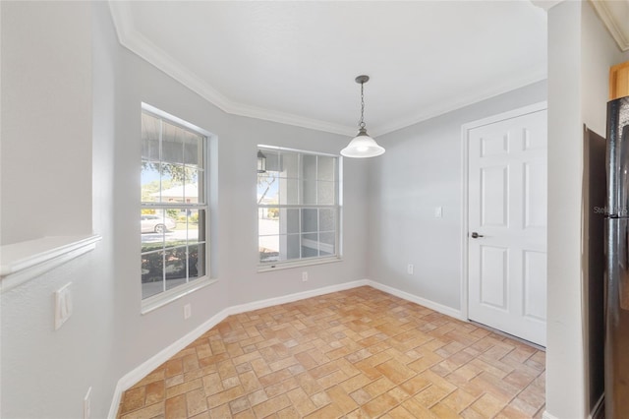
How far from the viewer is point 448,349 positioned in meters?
2.24

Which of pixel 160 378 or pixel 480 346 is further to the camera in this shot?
pixel 480 346

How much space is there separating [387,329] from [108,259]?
250 cm

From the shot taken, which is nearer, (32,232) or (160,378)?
(32,232)

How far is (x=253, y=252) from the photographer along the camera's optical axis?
10.2 feet

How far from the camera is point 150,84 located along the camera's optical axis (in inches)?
77.2

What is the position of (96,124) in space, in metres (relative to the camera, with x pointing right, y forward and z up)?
(-1.10, 1.26, 0.43)

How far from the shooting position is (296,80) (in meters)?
2.43

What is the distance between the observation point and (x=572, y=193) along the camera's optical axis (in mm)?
1346

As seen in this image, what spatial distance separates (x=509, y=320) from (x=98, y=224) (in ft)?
11.3

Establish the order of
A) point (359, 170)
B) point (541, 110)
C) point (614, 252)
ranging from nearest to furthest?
point (614, 252), point (541, 110), point (359, 170)

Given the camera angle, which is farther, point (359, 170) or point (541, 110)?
point (359, 170)

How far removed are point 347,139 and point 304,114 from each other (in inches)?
35.7

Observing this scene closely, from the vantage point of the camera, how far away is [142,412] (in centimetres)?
155

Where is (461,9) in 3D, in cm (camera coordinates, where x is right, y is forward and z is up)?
(92, 156, 125)

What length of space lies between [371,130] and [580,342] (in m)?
3.28

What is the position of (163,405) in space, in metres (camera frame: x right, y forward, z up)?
(-0.97, 1.60, -1.27)

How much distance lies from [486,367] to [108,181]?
9.92 ft

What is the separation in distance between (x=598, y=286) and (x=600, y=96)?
1.16m

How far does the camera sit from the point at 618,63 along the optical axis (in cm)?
175

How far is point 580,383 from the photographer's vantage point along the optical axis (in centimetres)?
133

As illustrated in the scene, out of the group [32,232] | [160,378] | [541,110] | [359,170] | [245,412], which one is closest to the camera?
[32,232]

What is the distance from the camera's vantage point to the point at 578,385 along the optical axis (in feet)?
4.39
